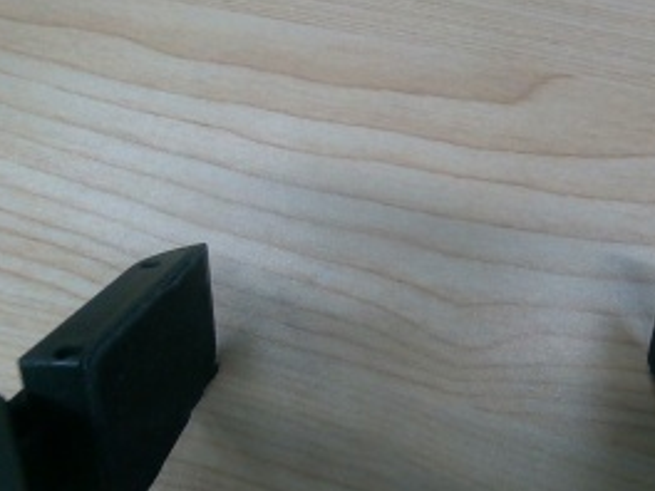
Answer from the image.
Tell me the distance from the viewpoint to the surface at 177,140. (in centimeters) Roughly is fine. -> Around 13 centimeters
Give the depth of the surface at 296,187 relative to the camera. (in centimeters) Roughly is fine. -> Around 12 centimeters
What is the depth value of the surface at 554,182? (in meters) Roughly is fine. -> Around 0.11 meters
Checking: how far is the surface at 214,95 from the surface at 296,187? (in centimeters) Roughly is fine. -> Around 3 centimeters
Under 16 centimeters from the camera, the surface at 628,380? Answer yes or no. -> Yes
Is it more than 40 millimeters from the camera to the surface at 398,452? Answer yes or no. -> Yes
